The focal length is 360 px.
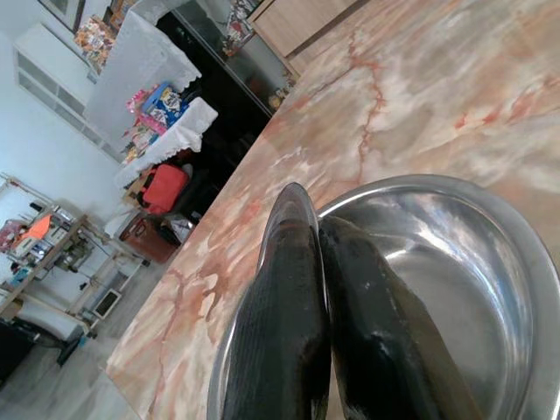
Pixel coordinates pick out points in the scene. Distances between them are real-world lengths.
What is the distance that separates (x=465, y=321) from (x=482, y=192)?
0.182 ft

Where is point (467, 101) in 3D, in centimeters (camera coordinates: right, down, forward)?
(15.3, -8.3, 28.3)

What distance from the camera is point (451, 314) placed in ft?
0.51

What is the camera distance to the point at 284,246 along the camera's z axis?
75mm

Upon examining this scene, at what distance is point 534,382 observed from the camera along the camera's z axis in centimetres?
9.6

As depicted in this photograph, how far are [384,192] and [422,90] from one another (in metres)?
0.20

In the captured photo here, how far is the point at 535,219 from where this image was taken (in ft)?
0.55

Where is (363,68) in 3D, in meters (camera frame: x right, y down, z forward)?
(0.124, -0.196, 0.510)

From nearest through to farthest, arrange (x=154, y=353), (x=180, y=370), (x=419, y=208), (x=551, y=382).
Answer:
(x=551, y=382), (x=419, y=208), (x=180, y=370), (x=154, y=353)

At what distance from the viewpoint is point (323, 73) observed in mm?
650

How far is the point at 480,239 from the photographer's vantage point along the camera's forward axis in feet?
0.48

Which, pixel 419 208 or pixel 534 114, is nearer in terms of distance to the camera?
pixel 419 208

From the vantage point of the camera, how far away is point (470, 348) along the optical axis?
0.466 feet

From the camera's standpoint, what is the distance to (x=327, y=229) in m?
0.09

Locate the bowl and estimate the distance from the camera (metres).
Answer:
[456,263], 0.166 metres

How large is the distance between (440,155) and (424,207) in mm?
106

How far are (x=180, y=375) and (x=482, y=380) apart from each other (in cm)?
25.6

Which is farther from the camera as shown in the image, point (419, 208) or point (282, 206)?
point (419, 208)
